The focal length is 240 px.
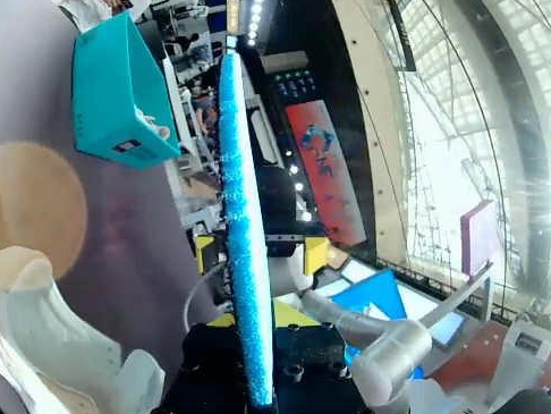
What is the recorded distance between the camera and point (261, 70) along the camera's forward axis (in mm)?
6200

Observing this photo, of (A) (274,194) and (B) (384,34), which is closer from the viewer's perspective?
(A) (274,194)

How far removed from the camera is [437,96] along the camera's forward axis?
172.93 inches

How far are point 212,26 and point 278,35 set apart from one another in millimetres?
1983

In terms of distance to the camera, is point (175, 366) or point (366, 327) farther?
point (366, 327)

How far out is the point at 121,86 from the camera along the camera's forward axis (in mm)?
328

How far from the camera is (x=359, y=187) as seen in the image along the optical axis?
6621mm

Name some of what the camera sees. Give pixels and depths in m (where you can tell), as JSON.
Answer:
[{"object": "insole", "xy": [242, 214], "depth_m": 0.045}, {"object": "shoe", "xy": [56, 351]}]

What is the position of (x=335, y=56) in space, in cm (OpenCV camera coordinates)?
(166.0, -411.9, 549.2)

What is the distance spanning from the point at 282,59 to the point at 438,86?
4382 mm

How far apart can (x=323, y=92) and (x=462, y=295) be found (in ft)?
20.63

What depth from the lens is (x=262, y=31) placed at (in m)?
5.63

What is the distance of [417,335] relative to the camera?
381 millimetres

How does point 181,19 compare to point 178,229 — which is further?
point 181,19

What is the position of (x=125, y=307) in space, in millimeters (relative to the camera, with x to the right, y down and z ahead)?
(-275, 186, 351)

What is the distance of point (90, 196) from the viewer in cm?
34.9

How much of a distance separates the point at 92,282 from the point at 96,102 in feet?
1.05

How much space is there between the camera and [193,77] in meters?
5.29
